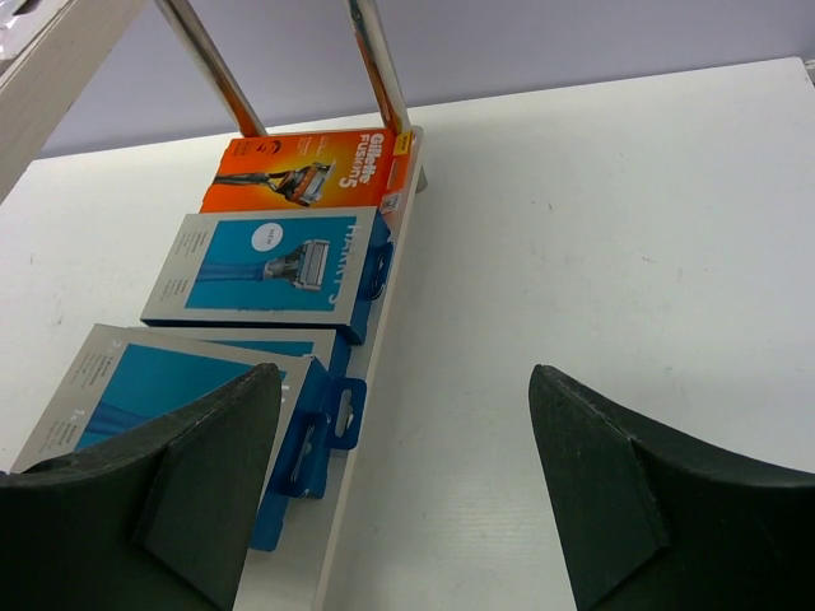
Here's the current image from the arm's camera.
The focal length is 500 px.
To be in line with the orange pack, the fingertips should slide 7.2 cm to the left.
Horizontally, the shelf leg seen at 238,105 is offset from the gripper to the left.
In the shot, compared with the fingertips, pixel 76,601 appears lower.
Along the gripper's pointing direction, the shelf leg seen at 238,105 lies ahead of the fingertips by 38.2 cm.
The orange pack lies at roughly 46.4 cm from the camera.
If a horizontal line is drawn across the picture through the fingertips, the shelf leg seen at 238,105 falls above it.
